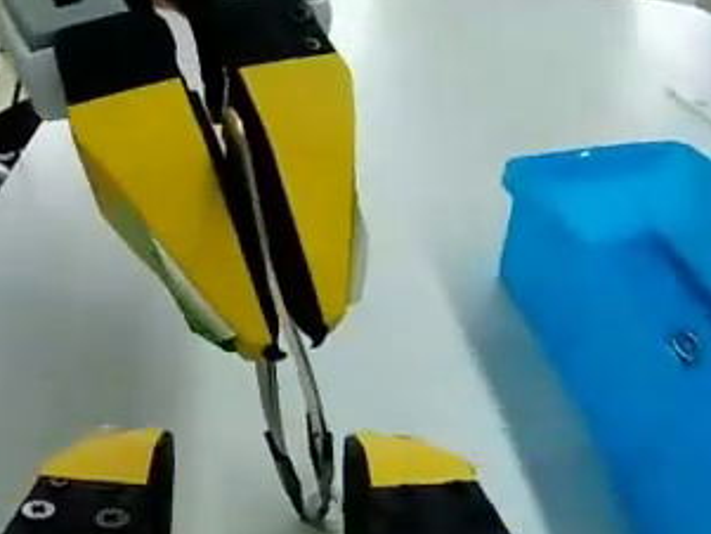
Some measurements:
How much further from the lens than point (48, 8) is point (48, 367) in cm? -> around 9.3 cm
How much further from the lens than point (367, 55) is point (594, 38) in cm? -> around 8.2 cm
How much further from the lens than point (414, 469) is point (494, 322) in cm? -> around 10.2 cm
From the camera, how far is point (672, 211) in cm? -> around 22.1 cm
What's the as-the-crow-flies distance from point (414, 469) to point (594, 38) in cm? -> around 58.6 cm
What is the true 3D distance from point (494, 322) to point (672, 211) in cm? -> around 12.1 cm
